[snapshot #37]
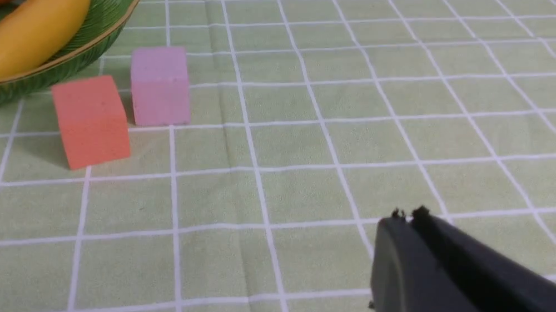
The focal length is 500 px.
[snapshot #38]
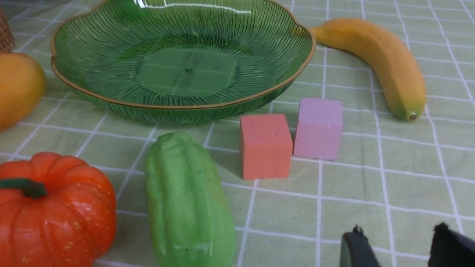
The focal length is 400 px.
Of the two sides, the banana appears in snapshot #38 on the right.
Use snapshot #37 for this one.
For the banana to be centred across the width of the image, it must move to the right.
